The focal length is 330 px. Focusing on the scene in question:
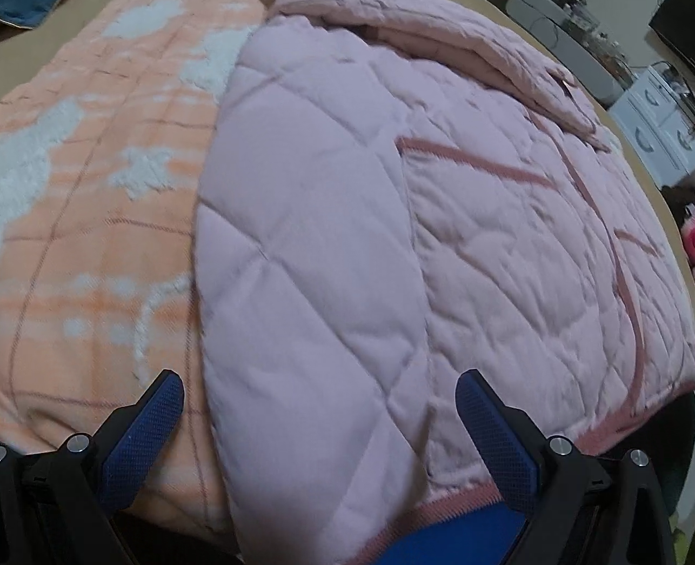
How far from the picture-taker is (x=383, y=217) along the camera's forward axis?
0.132 metres

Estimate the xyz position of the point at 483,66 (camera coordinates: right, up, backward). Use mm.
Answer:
(152, 229, -281)

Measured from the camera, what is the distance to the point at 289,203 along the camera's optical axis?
12.2cm

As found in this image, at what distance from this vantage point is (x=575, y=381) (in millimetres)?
150

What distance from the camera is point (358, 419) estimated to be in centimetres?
10.4

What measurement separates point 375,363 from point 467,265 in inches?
2.52

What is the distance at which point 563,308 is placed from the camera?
156 mm

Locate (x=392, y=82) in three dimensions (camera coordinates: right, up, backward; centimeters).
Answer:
(3.4, 13.6, -19.8)

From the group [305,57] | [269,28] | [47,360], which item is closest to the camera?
[47,360]

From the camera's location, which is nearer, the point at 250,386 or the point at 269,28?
the point at 250,386

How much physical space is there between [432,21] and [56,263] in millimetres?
344

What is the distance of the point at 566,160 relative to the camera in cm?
26.6

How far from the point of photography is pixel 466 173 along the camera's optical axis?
16.5 centimetres

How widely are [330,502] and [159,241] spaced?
124 millimetres

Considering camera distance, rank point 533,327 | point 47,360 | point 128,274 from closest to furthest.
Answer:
point 47,360 → point 128,274 → point 533,327

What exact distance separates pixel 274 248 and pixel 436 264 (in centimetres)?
7.0

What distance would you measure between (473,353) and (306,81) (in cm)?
16.1

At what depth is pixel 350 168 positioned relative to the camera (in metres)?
0.137

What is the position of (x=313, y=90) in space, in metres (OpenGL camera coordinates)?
(-0.016, 0.103, -0.156)

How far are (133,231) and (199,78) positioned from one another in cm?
14.4

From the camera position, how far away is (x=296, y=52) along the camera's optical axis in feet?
0.578

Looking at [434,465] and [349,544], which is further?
[434,465]
